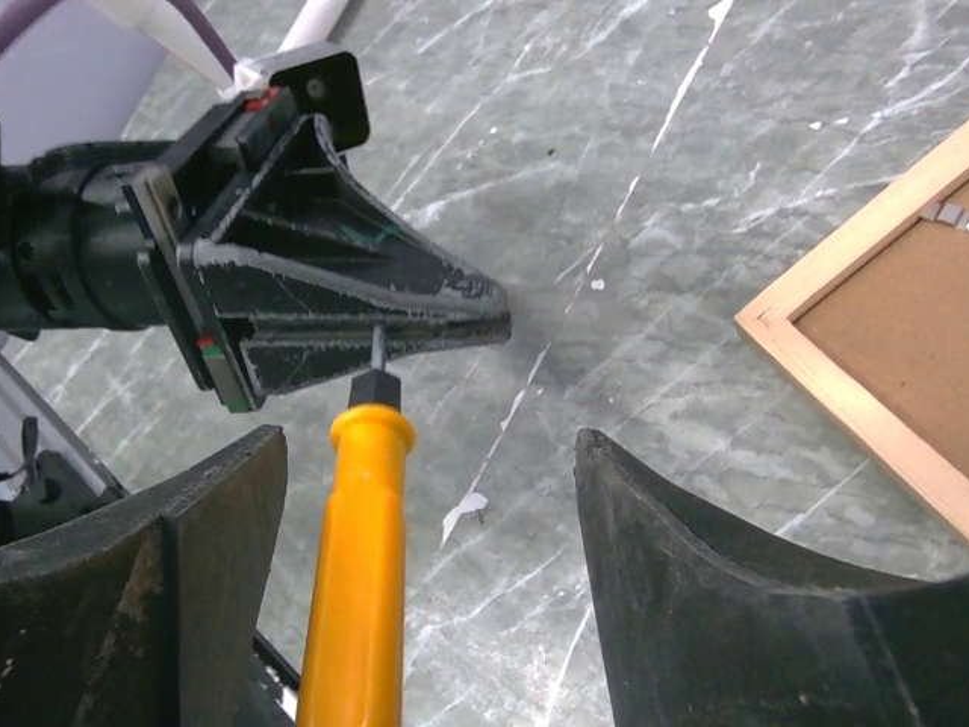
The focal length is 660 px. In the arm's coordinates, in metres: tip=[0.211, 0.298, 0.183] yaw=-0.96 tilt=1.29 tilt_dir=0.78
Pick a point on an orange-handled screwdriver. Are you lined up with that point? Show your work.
Orange-handled screwdriver: at (362, 559)
Going straight down, the gripper lands at: (428, 442)
Error right in the image ≈ 0.006 m, ignoring height (the point only appears left of the landing spot because of the viewpoint)
Error up in the image ≈ -0.028 m
Image right, in the arm's axes = (cos(yaw), sin(yaw)) = (cos(-0.96), sin(-0.96)) = (0.574, -0.819)
Image up, in the arm's axes = (-sin(yaw), cos(yaw)) = (0.819, 0.574)
Move = error right · image right + error up · image up = 0.006 · (0.574, -0.819) + (-0.028) · (0.819, 0.574) = (-0.019, -0.021) m
New position = tip + move = (0.211, 0.298) + (-0.019, -0.021) = (0.192, 0.277) m
Distance to move = √((-0.019)² + (-0.021)²) = 0.028 m
Lined up (within 0.02 m)? 0.028 ≥ 0.02, so no
